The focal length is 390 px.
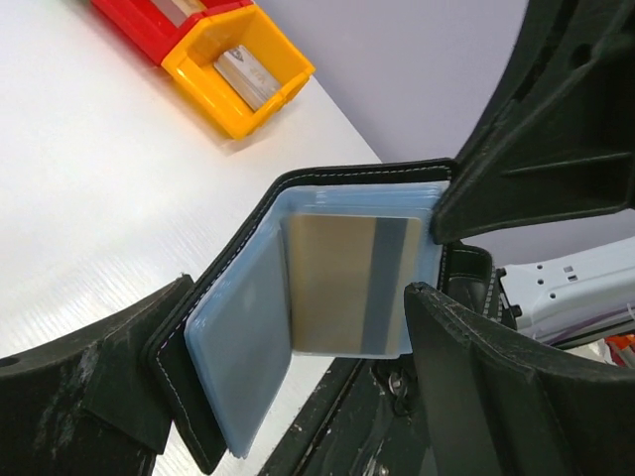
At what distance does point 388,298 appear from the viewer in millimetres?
173

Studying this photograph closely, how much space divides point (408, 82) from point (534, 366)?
69.2cm

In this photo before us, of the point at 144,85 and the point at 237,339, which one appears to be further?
the point at 144,85

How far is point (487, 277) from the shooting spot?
17.2 cm

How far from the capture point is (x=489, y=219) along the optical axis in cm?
16.1

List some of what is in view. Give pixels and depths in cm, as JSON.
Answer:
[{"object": "card holder", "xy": [233, 337], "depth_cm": 13.0}]

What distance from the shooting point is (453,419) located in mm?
99

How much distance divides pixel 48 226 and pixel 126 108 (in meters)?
0.166

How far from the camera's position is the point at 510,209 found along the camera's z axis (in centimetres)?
16.2

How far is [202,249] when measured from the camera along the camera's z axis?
386 mm

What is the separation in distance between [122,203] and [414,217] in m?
0.294

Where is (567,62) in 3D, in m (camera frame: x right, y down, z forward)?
(0.088, -0.064, 0.137)

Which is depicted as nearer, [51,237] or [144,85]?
[51,237]

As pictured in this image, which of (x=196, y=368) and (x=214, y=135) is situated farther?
(x=214, y=135)

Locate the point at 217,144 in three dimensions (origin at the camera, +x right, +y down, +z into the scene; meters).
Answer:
(-0.124, -0.120, 0.471)

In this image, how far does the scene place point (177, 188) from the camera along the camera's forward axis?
400mm

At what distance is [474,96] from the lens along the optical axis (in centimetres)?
64.2

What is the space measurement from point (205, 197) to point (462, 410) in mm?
373
